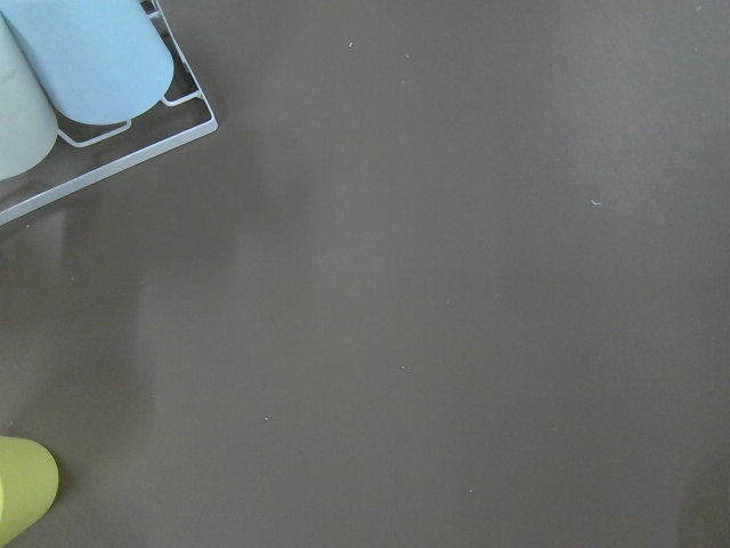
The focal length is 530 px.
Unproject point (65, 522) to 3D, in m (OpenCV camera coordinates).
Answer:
(-0.192, 0.157, 0.339)

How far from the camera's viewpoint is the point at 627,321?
15.50 inches

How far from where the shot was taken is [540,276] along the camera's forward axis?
1.298 feet

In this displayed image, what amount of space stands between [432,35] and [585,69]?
0.128 m

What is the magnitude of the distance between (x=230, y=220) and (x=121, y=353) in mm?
118

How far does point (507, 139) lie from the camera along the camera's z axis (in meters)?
0.416

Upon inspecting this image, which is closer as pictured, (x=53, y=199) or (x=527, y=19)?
(x=53, y=199)

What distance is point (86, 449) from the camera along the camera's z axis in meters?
0.349

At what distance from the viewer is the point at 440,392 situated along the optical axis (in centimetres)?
37.3

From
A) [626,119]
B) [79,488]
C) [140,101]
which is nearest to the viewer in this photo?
[140,101]

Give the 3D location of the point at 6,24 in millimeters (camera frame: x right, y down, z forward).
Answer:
(-176, -124, 258)

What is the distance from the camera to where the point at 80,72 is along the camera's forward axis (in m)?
0.288

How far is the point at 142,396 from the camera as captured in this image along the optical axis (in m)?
0.358

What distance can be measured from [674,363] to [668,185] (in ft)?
0.458

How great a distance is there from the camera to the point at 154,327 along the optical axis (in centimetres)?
36.8

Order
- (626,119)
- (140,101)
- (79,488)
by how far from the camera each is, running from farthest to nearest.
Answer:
(626,119)
(79,488)
(140,101)

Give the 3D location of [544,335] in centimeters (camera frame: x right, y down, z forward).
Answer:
(13.0, 4.2, 38.7)

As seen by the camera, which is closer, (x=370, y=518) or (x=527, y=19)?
(x=370, y=518)

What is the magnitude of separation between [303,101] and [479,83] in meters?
0.140

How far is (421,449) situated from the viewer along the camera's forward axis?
36.4 cm

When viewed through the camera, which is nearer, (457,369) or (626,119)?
(457,369)

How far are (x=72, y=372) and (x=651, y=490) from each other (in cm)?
40.7

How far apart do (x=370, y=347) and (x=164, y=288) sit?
0.151 metres
